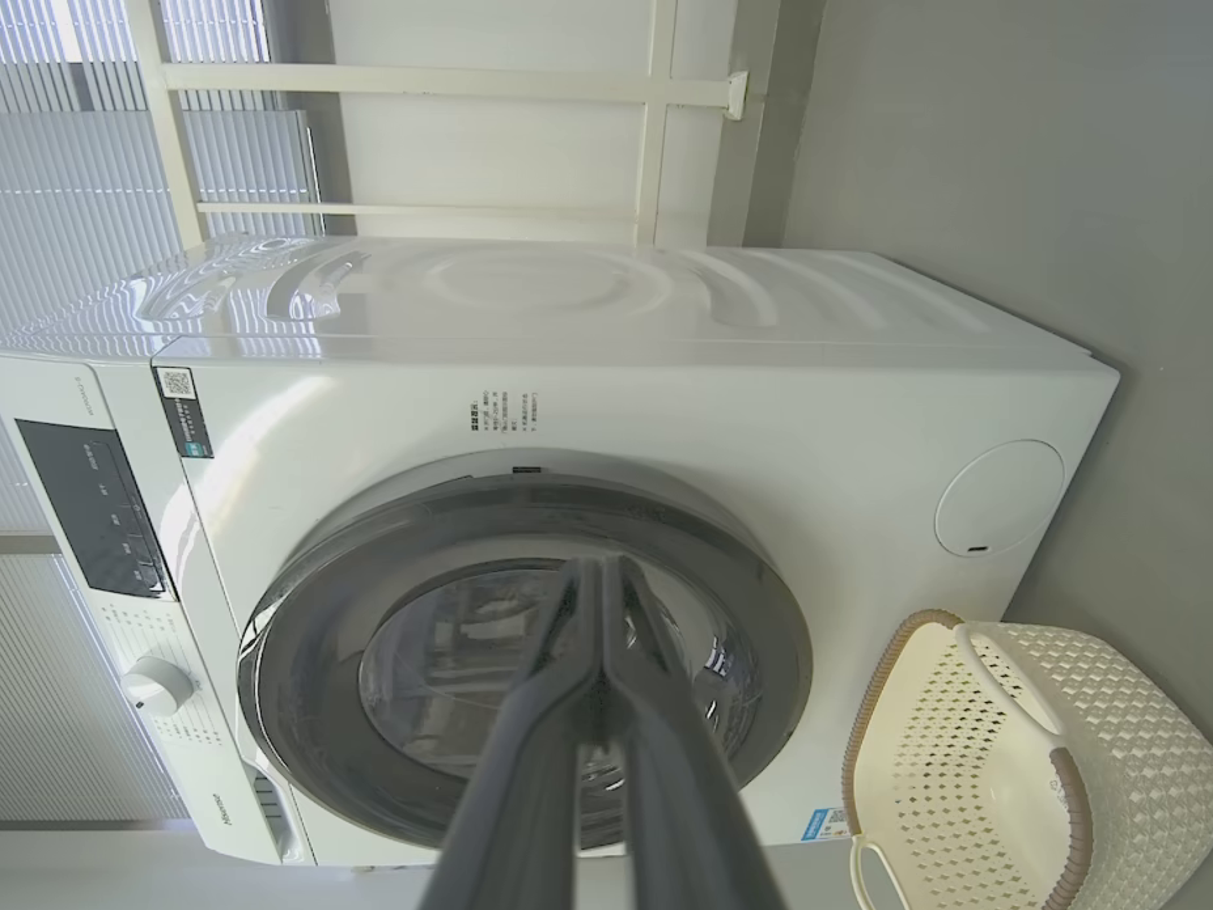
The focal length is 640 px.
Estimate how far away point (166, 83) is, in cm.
89.5
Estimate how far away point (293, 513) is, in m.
0.445
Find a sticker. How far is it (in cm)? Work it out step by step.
Position in the image: (177, 388)
Endpoints: (171, 367), (195, 457)
Size in the image = √((195 − 171)² + (457 − 367)²) = 93 px
True size ≈ 6.1 cm
Depth = focal length × true size ÷ size in the image = 640 × 6.1 ÷ 93 = 42.0 cm
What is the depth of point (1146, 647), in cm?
43.4
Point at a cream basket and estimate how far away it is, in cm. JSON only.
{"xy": [984, 748], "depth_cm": 58.5}
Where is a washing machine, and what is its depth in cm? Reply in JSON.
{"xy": [339, 427], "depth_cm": 41.2}
